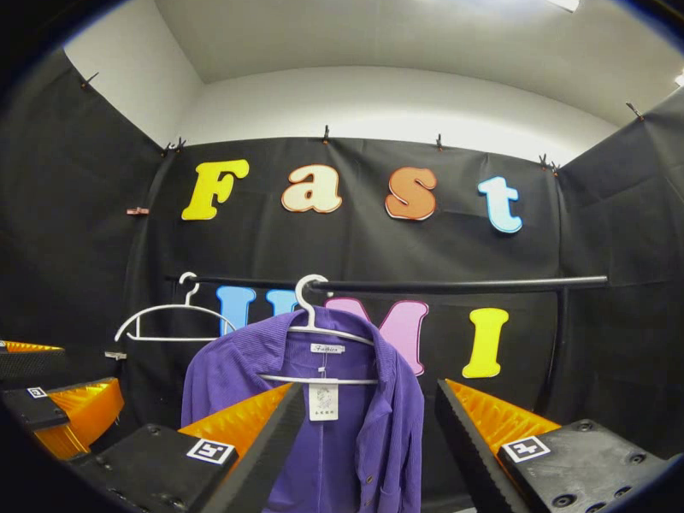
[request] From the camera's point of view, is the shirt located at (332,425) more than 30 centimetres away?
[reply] Yes
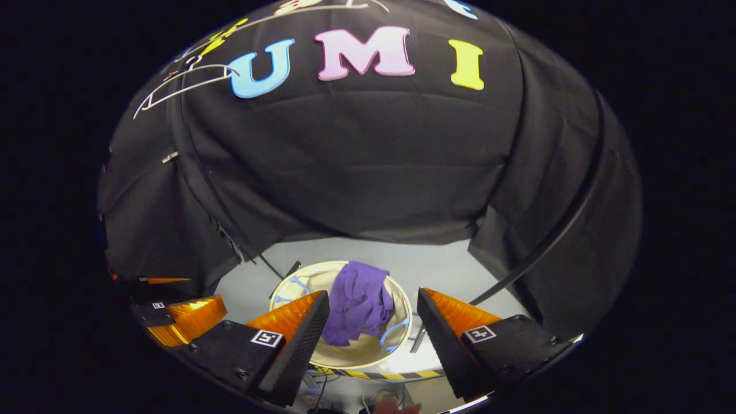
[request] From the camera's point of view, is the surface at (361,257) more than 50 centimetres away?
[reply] Yes
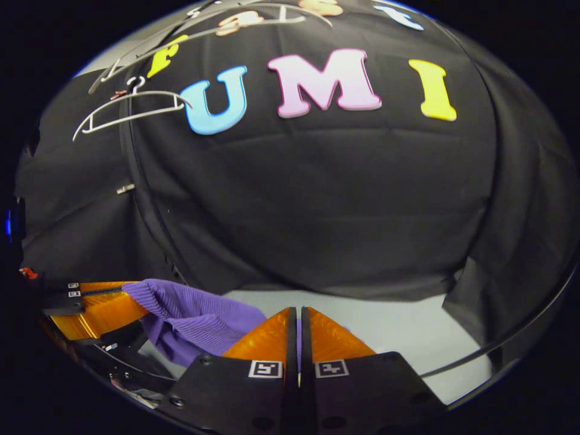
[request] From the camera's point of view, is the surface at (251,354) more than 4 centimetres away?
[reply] Yes
